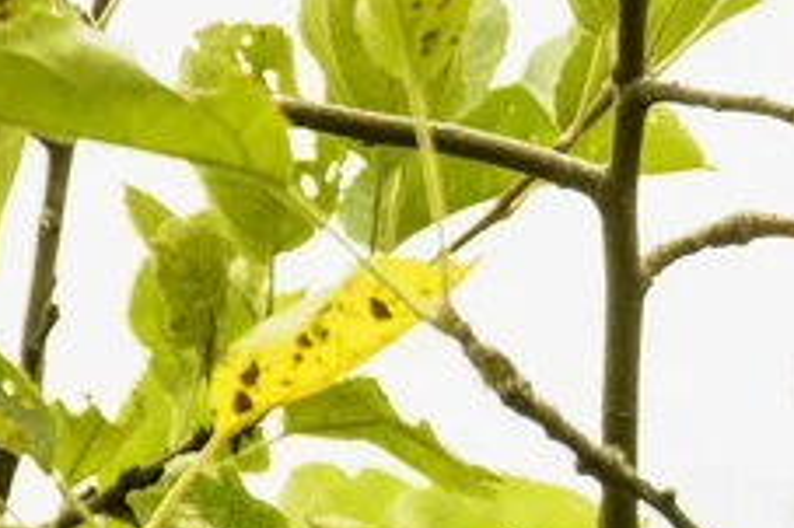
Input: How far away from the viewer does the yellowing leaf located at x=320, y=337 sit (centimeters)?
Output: About 73.8 cm.
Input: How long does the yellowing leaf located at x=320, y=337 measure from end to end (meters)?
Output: About 0.061 m.
